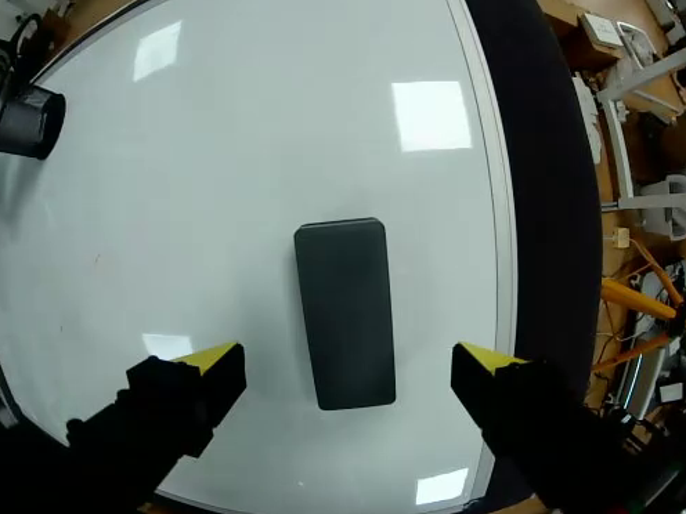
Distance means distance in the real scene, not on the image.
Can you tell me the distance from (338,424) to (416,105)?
24.0cm

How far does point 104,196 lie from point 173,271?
104mm

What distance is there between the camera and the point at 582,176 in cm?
17.4

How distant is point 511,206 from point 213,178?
8.17 inches

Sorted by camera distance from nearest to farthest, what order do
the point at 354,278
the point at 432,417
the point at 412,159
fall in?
the point at 354,278
the point at 412,159
the point at 432,417

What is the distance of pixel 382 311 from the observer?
150 mm

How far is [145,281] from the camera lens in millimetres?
194

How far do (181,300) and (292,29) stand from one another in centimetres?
22.3

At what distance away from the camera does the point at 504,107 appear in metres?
0.169

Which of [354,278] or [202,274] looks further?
[202,274]

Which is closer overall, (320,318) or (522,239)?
(320,318)

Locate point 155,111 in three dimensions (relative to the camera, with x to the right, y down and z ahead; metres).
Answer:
(-0.153, -0.116, 0.179)

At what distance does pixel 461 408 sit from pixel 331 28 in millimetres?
309

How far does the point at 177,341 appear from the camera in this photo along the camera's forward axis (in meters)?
0.198

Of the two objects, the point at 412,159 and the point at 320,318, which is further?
the point at 412,159

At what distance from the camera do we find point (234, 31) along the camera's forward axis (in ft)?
0.556

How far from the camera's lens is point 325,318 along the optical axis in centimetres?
15.2

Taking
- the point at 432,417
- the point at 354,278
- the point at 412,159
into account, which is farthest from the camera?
the point at 432,417

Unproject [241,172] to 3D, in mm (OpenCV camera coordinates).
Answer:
(-68, -57, 182)

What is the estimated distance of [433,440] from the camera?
0.656 ft

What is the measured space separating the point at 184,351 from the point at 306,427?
4.48 inches

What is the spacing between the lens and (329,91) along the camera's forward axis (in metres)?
0.173

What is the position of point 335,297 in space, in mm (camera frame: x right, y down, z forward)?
(-4, 21, 150)
